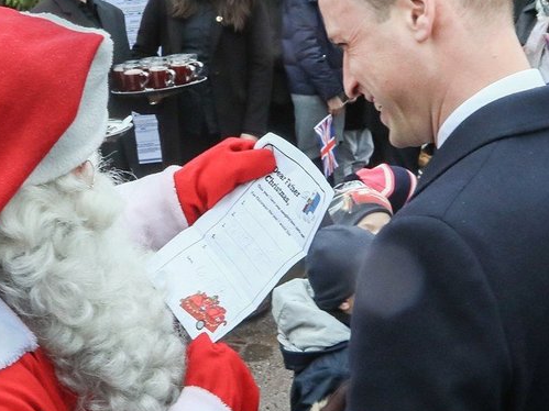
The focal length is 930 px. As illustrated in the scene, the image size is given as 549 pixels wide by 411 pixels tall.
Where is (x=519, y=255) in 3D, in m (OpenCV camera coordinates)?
(0.32, 0.07, 1.23)

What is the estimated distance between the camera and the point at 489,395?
1.23 metres

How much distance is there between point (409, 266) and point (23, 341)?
63 cm

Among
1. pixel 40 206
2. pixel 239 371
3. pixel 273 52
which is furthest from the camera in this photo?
pixel 273 52

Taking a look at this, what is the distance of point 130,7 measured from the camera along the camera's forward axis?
20.6 ft

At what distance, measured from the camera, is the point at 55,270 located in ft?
4.94

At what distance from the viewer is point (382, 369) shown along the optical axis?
1.24m

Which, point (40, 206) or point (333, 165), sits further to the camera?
point (333, 165)

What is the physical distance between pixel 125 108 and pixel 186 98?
39cm

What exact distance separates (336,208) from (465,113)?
144 centimetres

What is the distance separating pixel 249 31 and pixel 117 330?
4.05 metres

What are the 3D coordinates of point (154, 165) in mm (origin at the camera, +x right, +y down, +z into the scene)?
(-816, -273, 6279)

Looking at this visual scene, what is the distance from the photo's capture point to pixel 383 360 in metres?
1.24

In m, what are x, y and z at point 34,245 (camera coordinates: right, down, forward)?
(-0.39, 0.07, 1.49)

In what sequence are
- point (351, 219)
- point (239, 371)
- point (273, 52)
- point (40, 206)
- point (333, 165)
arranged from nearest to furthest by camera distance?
point (40, 206), point (239, 371), point (351, 219), point (333, 165), point (273, 52)

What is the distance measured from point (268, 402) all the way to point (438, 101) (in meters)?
3.14

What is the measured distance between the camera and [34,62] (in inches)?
55.9

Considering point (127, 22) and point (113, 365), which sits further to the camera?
point (127, 22)

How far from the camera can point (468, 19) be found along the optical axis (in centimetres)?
134

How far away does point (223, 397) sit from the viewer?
1679 millimetres

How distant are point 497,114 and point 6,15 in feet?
2.58

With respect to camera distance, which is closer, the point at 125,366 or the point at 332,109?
the point at 125,366

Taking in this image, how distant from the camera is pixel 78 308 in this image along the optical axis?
1.53 metres
